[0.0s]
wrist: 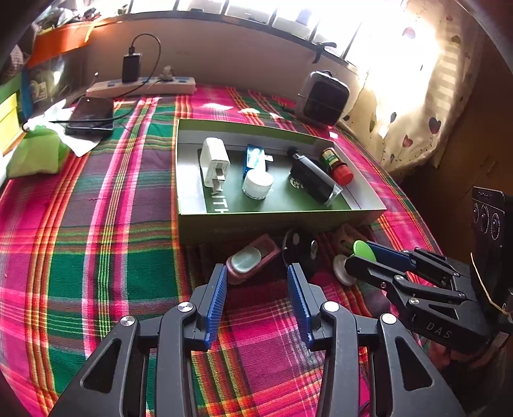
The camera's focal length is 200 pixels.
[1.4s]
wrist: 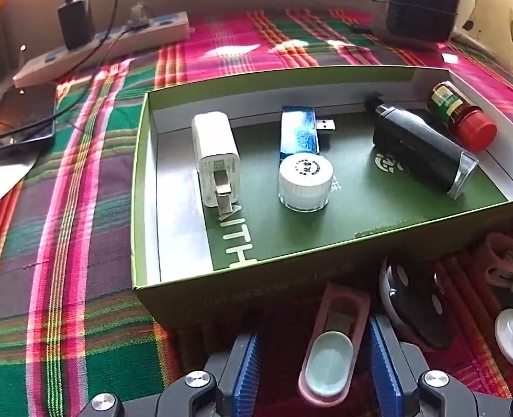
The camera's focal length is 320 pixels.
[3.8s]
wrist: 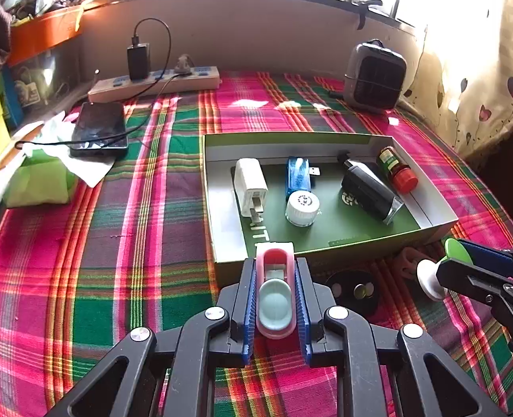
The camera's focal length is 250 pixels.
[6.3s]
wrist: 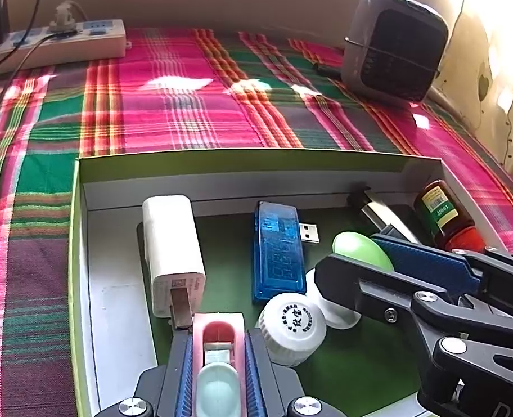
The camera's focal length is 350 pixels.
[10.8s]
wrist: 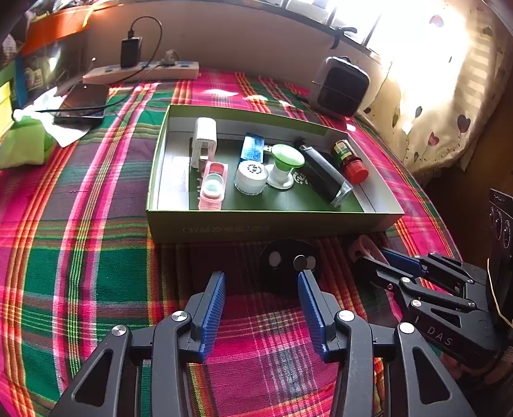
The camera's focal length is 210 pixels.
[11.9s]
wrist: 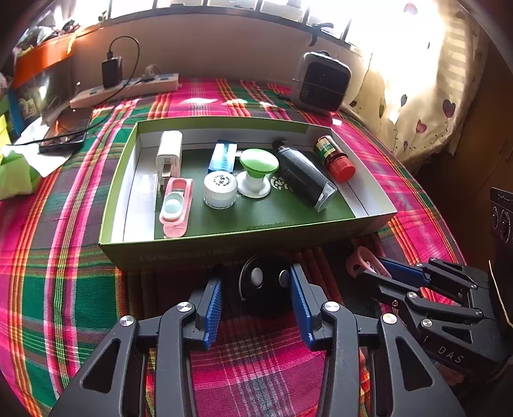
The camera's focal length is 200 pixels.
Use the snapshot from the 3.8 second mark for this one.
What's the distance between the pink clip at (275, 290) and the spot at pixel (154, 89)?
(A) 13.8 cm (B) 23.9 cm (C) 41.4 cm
(C)
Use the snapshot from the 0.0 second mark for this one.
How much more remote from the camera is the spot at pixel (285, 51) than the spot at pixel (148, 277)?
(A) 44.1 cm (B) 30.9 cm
(B)
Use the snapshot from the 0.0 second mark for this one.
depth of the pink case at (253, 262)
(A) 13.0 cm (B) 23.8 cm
(A)
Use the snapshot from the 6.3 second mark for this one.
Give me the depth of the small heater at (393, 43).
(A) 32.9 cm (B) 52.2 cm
(A)
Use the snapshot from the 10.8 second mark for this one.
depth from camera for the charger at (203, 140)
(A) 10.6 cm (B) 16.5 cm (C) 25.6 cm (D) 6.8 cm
(B)
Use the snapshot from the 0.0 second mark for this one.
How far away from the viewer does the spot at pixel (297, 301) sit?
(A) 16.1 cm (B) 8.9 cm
(B)
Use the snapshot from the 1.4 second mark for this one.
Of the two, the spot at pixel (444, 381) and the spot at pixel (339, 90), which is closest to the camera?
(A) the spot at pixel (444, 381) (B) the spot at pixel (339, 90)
(A)
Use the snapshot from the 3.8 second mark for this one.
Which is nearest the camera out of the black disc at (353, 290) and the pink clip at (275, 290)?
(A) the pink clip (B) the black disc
(A)
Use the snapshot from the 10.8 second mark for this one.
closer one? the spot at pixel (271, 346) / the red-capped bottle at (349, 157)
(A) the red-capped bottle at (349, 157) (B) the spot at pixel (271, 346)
(B)
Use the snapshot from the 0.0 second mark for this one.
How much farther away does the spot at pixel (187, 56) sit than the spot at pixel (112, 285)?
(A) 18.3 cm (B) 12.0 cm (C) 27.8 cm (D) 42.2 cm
(C)
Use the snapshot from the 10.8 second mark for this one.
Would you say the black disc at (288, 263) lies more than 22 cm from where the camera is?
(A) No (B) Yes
(A)
